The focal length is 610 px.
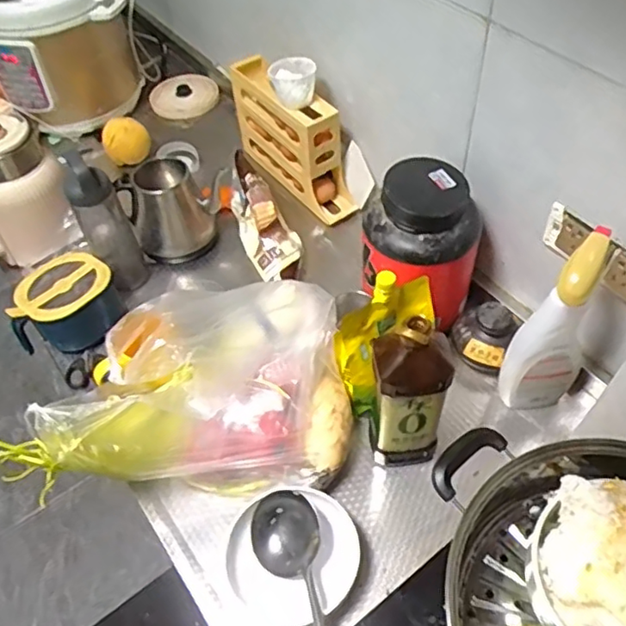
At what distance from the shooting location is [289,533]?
0.727 metres

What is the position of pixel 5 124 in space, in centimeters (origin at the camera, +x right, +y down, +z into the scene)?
(-44.7, -27.5, 90.1)

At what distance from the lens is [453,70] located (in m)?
0.954

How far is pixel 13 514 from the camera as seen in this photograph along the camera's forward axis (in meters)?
1.585

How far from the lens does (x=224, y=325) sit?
78.0cm

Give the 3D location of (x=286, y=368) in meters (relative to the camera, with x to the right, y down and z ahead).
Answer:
(-0.034, 0.071, 0.790)

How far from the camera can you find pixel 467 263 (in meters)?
0.811

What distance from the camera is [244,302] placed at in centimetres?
81.8

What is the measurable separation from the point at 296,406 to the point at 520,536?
0.313 meters

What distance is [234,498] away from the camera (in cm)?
76.8

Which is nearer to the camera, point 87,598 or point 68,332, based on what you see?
point 68,332

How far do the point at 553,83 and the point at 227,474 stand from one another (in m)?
0.611

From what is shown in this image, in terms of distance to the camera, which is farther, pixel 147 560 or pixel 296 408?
pixel 147 560

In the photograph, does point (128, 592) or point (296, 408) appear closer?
point (296, 408)

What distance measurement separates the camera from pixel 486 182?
82.9 centimetres

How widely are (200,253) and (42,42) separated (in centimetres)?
47.9

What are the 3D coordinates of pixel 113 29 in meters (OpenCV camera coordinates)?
(-0.392, -0.558, 1.208)

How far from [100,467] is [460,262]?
0.508 m

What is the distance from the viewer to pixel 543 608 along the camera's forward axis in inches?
20.08

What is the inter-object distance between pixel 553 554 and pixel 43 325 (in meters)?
0.713

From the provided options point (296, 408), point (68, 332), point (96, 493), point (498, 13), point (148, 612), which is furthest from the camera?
point (96, 493)

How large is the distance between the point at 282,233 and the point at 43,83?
553mm

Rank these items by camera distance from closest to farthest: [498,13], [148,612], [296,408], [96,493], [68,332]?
[498,13]
[296,408]
[68,332]
[148,612]
[96,493]
